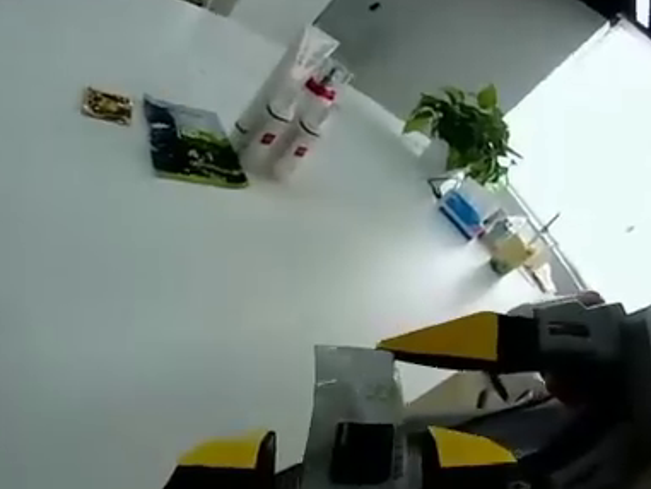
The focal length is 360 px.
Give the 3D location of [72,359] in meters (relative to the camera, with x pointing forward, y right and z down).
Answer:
(0.160, -0.144, 0.062)

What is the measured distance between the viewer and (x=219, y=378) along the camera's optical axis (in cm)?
22.0

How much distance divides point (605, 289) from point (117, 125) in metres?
2.486

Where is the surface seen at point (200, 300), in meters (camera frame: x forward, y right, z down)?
(0.254, -0.092, 0.040)

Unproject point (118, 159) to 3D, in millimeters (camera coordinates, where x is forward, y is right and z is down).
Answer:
(288, -190, -80)

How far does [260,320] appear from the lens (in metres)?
0.279

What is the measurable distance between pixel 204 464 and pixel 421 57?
9.947 feet

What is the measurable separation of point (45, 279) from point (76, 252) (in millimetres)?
33

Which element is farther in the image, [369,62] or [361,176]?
[369,62]

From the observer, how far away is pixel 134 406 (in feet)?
0.554

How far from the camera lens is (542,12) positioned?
1962mm

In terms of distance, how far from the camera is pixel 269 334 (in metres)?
0.275

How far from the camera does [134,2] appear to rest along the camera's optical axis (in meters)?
0.600

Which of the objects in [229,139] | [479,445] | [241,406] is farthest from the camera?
[229,139]

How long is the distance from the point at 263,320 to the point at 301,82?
269mm

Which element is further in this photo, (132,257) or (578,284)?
(578,284)

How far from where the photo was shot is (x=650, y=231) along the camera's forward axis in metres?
1.583

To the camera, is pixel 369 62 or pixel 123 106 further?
pixel 369 62

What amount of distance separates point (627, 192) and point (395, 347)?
2488mm

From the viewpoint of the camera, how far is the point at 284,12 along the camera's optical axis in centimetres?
234.5

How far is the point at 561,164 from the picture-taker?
78.34 inches

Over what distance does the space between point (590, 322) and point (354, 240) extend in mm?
355

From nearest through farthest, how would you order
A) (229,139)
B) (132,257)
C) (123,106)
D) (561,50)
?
(132,257) < (123,106) < (229,139) < (561,50)
